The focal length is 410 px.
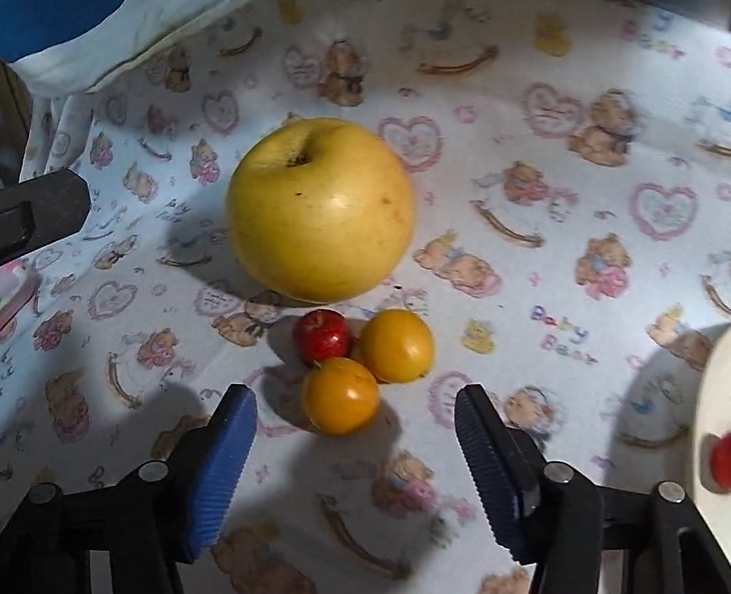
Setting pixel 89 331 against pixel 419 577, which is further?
pixel 89 331

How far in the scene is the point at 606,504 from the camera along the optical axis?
0.06 m

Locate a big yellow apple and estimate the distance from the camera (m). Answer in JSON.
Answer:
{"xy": [321, 209], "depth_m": 0.146}

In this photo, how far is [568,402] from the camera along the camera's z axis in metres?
0.15

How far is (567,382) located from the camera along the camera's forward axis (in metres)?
0.16

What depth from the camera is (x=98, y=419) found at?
0.499 ft

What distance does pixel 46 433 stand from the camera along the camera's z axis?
0.474ft

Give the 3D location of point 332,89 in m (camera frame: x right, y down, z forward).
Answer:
(-0.017, -0.109, 0.194)

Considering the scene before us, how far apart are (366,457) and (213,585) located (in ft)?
0.24

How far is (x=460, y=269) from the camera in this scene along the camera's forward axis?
206mm

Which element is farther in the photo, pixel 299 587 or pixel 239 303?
pixel 239 303

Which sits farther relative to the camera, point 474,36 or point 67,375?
point 67,375

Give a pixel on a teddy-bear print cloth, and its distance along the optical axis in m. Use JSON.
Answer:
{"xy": [588, 211], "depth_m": 0.173}

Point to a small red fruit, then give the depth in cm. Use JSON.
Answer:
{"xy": [323, 337], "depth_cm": 15.9}

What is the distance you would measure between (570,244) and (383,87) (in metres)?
0.12

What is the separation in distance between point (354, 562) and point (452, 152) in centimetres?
18.0

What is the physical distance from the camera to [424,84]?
17.0cm

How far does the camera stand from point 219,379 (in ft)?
0.55

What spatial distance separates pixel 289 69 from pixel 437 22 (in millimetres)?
91

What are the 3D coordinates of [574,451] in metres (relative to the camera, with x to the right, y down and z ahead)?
(0.081, 0.060, 0.134)
